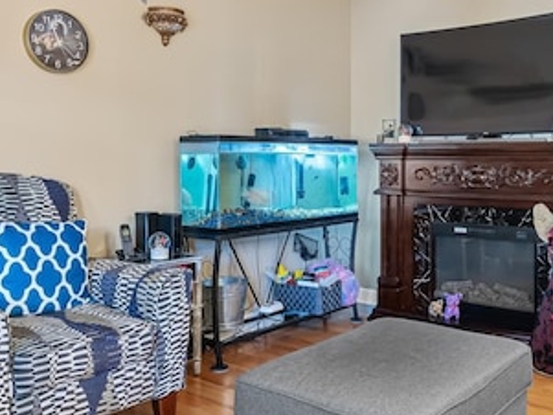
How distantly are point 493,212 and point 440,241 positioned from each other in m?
0.42

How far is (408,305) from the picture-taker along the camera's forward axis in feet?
12.6

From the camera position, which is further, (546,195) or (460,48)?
(460,48)

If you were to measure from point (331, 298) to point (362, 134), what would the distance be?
1244 mm

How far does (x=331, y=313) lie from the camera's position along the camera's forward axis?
3961 mm

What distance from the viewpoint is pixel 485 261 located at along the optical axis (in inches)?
140

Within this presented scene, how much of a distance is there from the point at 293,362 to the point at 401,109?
2.59 m

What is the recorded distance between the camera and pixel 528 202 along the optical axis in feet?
10.6

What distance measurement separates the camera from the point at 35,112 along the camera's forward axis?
2.92 m

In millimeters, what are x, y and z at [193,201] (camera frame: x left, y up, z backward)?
(429, 42, -3425)

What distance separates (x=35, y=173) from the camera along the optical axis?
2.94m

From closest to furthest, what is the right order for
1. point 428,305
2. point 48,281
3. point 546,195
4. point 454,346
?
point 454,346 < point 48,281 < point 546,195 < point 428,305

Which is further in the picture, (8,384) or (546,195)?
(546,195)

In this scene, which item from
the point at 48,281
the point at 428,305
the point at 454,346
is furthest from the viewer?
the point at 428,305

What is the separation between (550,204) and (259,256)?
1.76m

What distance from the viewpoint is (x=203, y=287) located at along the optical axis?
3.37 meters

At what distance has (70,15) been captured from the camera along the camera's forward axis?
300cm

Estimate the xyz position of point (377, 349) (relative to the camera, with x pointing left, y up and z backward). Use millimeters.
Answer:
(-331, -456, -2002)

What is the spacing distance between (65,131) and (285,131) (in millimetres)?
1216

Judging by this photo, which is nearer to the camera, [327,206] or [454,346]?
[454,346]

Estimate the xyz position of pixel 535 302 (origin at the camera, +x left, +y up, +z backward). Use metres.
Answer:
(-1.45, -0.53, -3.33)

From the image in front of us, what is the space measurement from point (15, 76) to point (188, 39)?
0.96 m

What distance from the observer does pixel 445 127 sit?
3.86 meters
